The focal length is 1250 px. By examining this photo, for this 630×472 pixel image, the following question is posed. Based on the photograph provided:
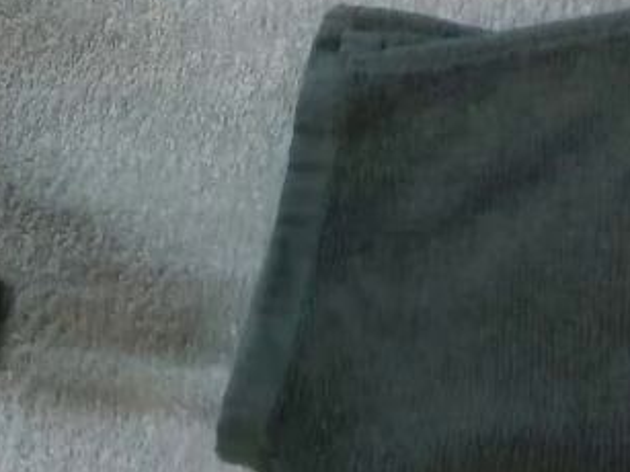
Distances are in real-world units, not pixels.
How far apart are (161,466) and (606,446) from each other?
0.418ft

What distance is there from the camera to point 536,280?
0.34 metres

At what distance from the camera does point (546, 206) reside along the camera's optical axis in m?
0.35

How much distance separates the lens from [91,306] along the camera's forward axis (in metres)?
0.38

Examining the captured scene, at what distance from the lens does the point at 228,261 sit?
374 mm

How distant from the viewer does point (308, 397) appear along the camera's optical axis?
0.35 metres

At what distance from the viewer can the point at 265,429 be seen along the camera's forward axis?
0.35 m

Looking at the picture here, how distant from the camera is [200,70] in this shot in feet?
1.29

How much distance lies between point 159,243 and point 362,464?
0.09 meters

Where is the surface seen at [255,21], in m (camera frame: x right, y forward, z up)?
(-0.019, 0.394, 0.066)

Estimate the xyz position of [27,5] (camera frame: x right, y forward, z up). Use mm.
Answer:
(-95, 417, 76)

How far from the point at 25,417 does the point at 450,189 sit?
0.479 ft

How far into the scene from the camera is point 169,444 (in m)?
0.36

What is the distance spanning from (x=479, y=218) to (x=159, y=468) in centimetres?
11.8

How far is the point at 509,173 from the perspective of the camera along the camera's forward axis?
35.4 cm

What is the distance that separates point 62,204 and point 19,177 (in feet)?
0.06

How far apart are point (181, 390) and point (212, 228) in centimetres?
5.0

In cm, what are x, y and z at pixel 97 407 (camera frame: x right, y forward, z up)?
(-6.6, 37.3, -5.2)
